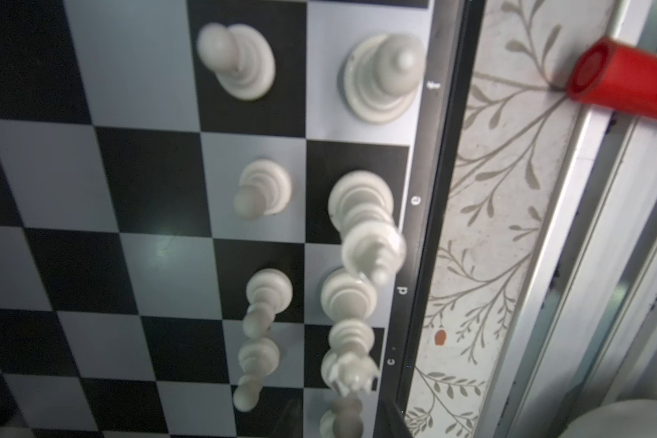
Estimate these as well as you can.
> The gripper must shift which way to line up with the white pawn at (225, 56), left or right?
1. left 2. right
1.
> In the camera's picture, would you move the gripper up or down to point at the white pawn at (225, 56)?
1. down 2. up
2.
